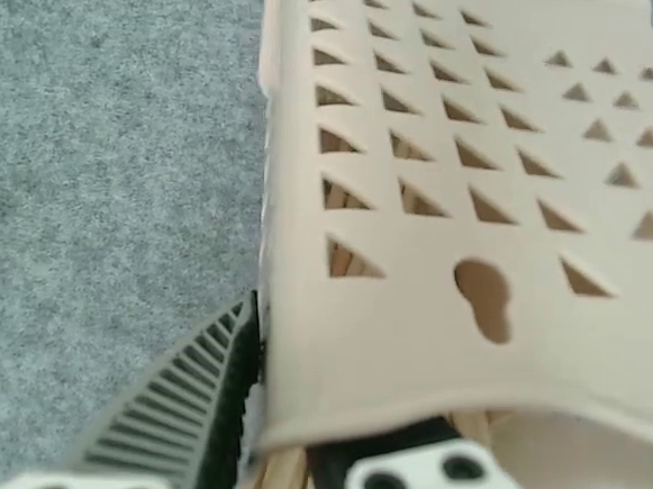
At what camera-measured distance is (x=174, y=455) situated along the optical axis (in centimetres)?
8.2

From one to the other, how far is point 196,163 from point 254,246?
4.4cm

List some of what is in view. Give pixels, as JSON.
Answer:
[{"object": "basket wall", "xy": [443, 179]}]

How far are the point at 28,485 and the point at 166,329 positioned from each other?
155 millimetres

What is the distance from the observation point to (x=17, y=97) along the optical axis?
213 mm

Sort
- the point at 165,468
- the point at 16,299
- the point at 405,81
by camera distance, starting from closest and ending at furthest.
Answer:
the point at 165,468 → the point at 405,81 → the point at 16,299

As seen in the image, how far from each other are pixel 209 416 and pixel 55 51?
7.59 inches

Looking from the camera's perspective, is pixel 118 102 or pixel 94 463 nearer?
pixel 94 463

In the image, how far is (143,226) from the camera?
0.719 ft

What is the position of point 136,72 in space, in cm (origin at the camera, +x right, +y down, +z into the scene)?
(-8.2, -7.4, 21.9)

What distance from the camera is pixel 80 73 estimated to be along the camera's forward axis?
21.5 centimetres

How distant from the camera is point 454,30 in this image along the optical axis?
0.175 metres

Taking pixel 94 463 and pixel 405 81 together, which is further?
pixel 405 81

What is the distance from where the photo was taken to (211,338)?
110 millimetres

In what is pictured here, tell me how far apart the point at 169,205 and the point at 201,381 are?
13.9 cm

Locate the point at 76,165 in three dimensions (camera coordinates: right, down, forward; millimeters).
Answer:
(-106, -34, 215)

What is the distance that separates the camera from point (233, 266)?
8.86 inches

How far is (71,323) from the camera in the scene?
0.213m
